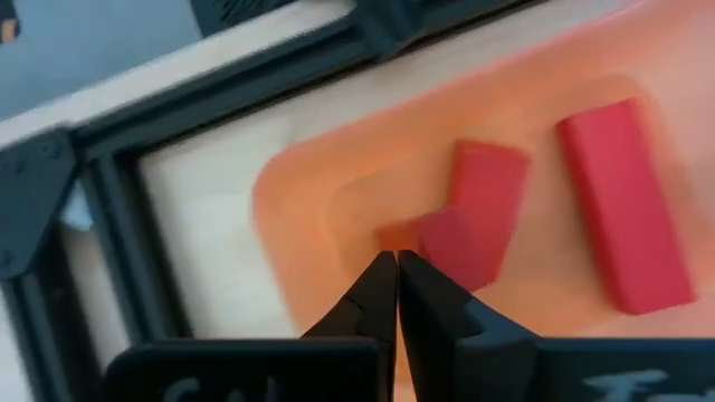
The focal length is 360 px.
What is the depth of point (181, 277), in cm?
18.8
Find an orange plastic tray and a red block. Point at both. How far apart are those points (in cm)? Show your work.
Orange plastic tray: pixel (359, 179), depth ≈ 17.9 cm
Red block: pixel (623, 208), depth ≈ 15.4 cm
Offset in the image plane ≈ 11.5 cm
Depth offset = 17.9 - 15.4 = 2.5 cm
Straight-line distance = sqrt(offset in the image plane^2 + depth offset^2) = sqrt(11.5^2 + 2.5^2) = 11.8 cm
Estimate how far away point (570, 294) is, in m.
0.169
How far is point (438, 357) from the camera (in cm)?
6.5
